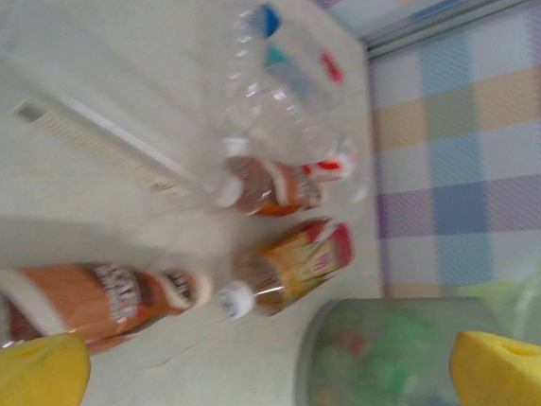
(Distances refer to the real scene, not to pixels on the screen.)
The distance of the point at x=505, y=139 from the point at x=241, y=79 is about 49cm.
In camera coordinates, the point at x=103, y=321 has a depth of 21cm.
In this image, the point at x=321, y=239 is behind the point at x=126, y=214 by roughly 10cm.
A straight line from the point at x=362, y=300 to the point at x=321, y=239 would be 15cm long.
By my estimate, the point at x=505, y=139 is 62cm from the camera.
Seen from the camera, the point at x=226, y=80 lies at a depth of 37cm.
